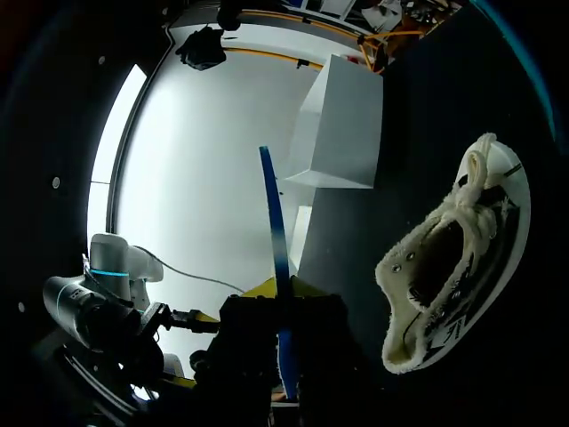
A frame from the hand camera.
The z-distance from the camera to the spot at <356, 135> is 334 millimeters.
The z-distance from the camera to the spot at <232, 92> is 1469 millimeters.
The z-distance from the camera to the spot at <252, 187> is 1559 millimeters.
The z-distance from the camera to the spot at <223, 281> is 1568 millimeters.
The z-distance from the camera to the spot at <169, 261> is 1493 millimeters.
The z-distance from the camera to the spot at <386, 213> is 298 millimeters.
